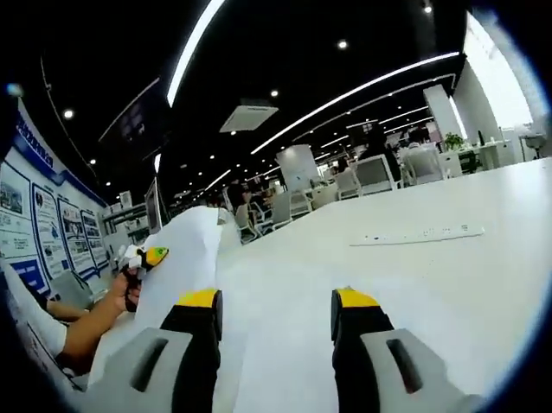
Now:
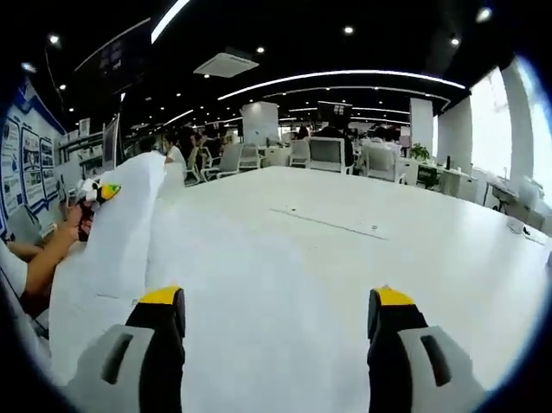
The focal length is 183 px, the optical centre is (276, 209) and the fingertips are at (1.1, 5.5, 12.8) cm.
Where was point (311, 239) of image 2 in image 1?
[411, 264]
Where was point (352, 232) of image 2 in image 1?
[445, 241]
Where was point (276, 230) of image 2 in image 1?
[367, 265]
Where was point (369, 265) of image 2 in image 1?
[480, 269]
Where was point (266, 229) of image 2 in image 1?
[354, 268]
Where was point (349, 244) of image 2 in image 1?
[451, 255]
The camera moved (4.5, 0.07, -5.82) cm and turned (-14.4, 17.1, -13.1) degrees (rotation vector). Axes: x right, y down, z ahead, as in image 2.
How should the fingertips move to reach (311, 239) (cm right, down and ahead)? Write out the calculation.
In image 1: (411, 264)
Lens distortion: too large to triangulate
Depth ≈ 32.3 cm
Right of the camera ≈ 6.5 cm
Down from the camera ≈ 5.4 cm
From the fingertips = (right, down, depth) − fingertips = (6.5, 5.4, 32.3) − (1.1, 5.5, 12.8) = (5.4, -0.1, 19.5) cm
Would closing now pinch that exact spot? no
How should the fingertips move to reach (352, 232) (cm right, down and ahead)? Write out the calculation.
In image 1: (445, 241)
Lens distortion: too large to triangulate
Depth ≈ 33.8 cm
Right of the camera ≈ 15.1 cm
Down from the camera ≈ 4.6 cm
From the fingertips = (right, down, depth) − fingertips = (15.1, 4.6, 33.8) − (1.1, 5.5, 12.8) = (14.0, -0.9, 21.0) cm
Would closing now pinch that exact spot? no
